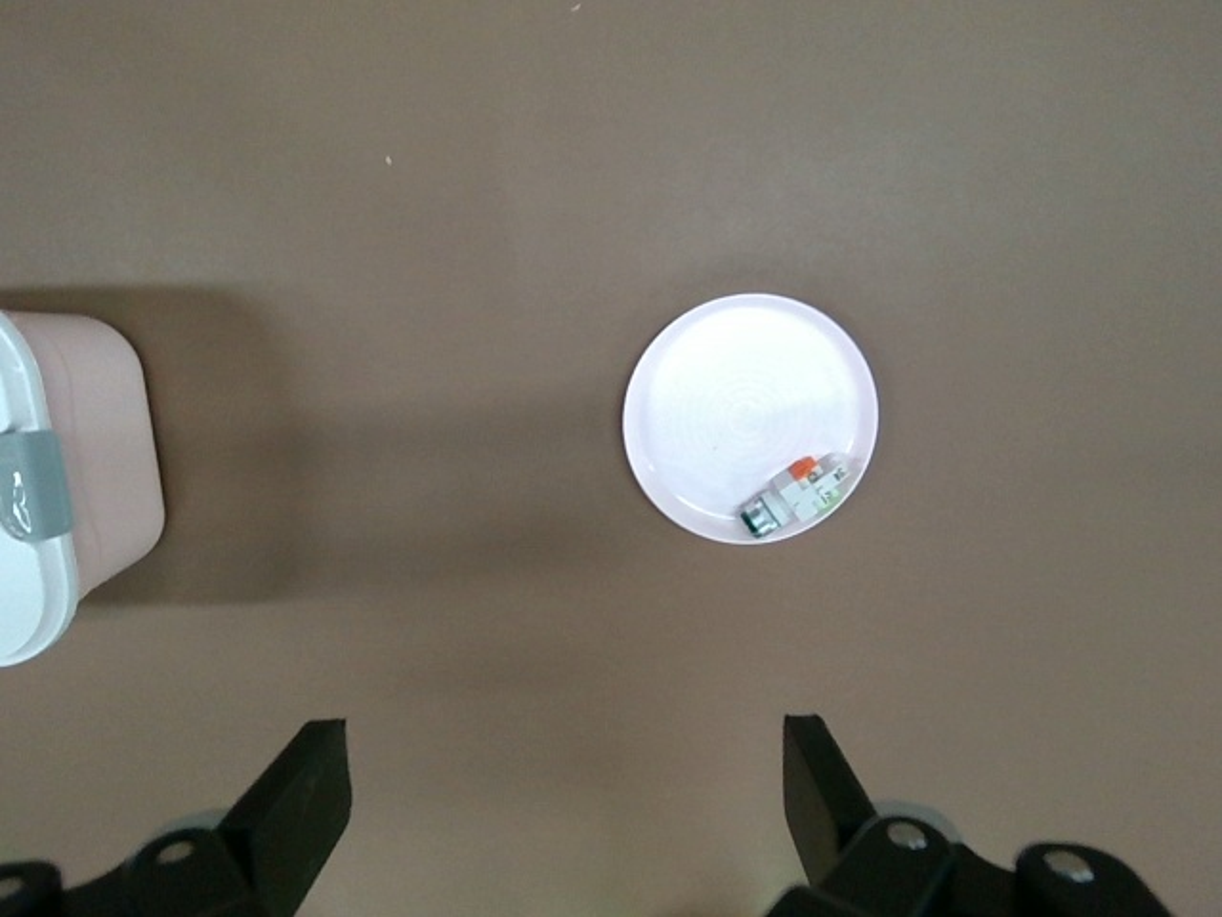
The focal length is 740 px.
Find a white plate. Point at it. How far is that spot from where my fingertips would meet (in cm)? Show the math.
Where the fingertips would meet: pixel (566, 730), depth ≈ 16.4 cm
White plate: pixel (753, 383), depth ≈ 54.7 cm
Ahead = object depth - fingertip depth = 54.7 - 16.4 = 38.3 cm
Right of the fingertips ≈ 11.3 cm
Down from the fingertips ≈ -11.8 cm
Total distance = sqrt(ahead^2 + right^2 + down^2) = sqrt(38.3^2 + 11.3^2 + (-11.8)^2) = 41.6 cm
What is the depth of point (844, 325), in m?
0.54
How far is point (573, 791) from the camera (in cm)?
63.1
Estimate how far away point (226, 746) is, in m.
0.64
